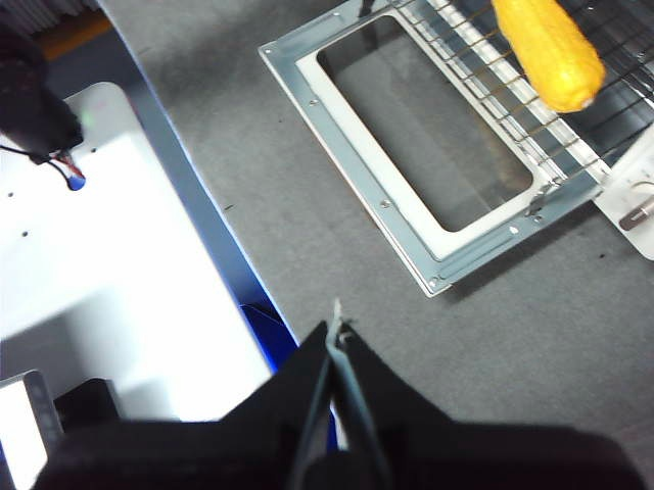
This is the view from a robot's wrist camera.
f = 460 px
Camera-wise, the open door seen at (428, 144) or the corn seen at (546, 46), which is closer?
It looks like the corn is nearer.
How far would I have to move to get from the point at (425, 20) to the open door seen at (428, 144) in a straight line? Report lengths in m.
Close to 0.117 m.
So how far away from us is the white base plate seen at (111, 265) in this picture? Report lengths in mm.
It's 429 mm away.
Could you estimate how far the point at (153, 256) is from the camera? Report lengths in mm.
428 mm from the camera.
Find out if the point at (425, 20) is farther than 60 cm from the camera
No
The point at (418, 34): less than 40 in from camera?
Yes
